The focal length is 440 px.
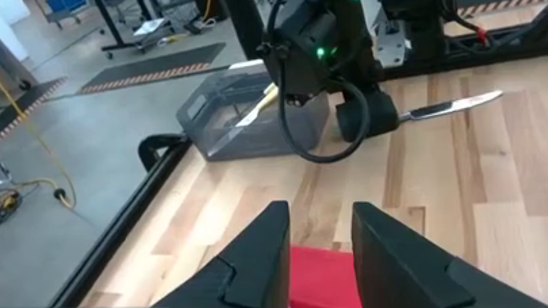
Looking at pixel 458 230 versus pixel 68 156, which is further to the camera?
pixel 68 156

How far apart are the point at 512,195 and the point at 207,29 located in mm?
4498

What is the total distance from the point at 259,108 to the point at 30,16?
6307mm

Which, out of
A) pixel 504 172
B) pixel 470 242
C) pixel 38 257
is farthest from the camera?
pixel 38 257

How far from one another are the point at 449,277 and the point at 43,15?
685.5cm

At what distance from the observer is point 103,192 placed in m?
2.530

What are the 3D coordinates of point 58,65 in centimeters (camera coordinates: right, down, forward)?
(-260.5, -107.4, 530.7)

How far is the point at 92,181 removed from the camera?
2.685 metres

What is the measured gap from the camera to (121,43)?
15.787 feet

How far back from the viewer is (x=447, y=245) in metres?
0.388

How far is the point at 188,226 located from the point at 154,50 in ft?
14.415

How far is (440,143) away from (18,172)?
3355mm

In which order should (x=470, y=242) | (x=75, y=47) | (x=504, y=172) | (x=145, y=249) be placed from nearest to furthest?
(x=470, y=242) → (x=504, y=172) → (x=145, y=249) → (x=75, y=47)

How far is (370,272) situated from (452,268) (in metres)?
0.023

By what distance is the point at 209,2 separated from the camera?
177.10 inches

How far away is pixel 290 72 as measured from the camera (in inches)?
15.93

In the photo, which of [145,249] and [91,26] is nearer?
[145,249]

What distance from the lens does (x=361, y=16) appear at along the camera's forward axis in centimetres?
43.7

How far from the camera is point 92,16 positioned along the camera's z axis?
6.080 meters

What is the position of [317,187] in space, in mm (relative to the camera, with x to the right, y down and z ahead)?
(51, 39, 515)

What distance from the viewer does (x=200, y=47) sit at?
13.570 ft

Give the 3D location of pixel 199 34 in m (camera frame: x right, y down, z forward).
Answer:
(-0.772, -1.246, 4.545)

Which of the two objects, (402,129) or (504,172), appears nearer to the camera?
(504,172)
